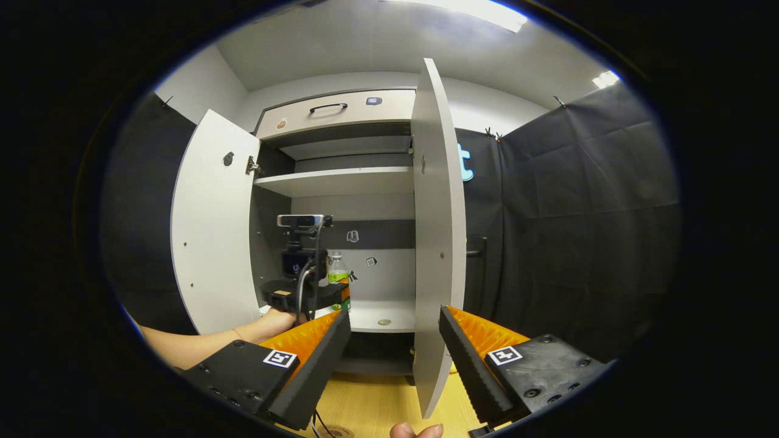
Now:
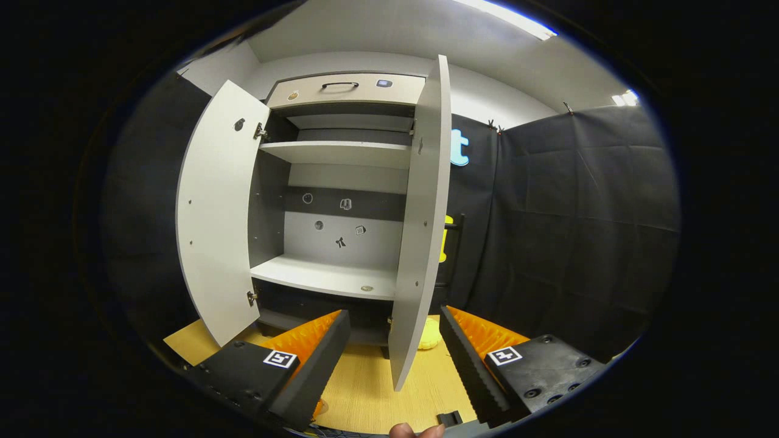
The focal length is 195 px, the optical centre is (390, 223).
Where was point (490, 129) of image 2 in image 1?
[489, 137]
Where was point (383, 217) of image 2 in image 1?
[394, 246]
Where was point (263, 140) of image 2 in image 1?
[256, 174]
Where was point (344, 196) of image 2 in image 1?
[349, 228]
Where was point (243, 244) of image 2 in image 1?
[248, 282]
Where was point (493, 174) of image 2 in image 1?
[500, 184]
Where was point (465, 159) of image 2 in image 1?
[469, 173]
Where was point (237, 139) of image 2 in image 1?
[228, 175]
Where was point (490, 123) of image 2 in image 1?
[488, 131]
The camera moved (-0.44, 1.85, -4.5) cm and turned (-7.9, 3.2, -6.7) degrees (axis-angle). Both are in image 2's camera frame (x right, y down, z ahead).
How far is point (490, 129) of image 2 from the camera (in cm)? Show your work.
In image 1: (489, 137)
Lens distortion: too large to triangulate
Estimated depth ≈ 115.5 cm
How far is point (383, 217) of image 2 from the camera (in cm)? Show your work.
In image 1: (394, 246)
Lens distortion: small
Without the rotation = (394, 246) rotated by (7.9, -3.2, 6.7) degrees = (382, 219)
Disparity in y = 219 - 217 = 2 px, too small to triangulate
Estimated depth ≈ 81.1 cm
